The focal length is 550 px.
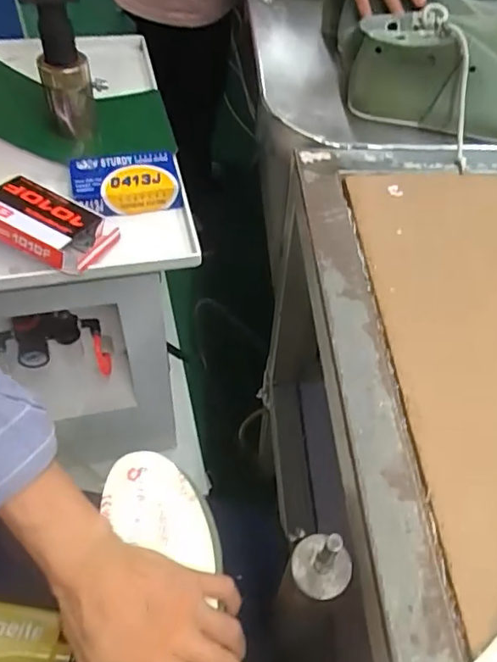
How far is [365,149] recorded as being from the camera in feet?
1.883

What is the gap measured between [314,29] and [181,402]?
0.602 meters

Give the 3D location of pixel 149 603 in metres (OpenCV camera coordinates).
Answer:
(-0.068, 0.188, 0.379)

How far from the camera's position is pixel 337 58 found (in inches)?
28.26

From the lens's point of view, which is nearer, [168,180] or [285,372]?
[168,180]

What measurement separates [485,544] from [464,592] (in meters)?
0.032

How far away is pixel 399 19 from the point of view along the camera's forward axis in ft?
1.906

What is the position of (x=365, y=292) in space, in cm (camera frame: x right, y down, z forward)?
(9.7, -3.1, 45.0)

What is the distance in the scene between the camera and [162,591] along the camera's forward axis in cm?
38.7

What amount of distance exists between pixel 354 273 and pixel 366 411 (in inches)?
5.31

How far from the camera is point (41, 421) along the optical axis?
39.0cm

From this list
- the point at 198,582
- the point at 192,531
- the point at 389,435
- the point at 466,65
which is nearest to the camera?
the point at 389,435

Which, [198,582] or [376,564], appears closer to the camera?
[376,564]

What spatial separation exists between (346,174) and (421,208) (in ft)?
0.273

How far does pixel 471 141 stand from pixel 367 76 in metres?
0.134

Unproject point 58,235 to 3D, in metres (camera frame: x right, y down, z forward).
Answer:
(-0.187, -0.094, 0.551)

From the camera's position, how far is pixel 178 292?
1.208 meters

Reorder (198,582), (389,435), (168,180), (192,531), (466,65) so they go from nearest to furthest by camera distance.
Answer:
1. (389,435)
2. (198,582)
3. (192,531)
4. (466,65)
5. (168,180)

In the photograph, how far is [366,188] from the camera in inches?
21.01

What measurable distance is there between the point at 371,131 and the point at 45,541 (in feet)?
1.647

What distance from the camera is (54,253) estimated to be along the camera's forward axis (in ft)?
1.757

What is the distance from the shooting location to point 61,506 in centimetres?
38.4
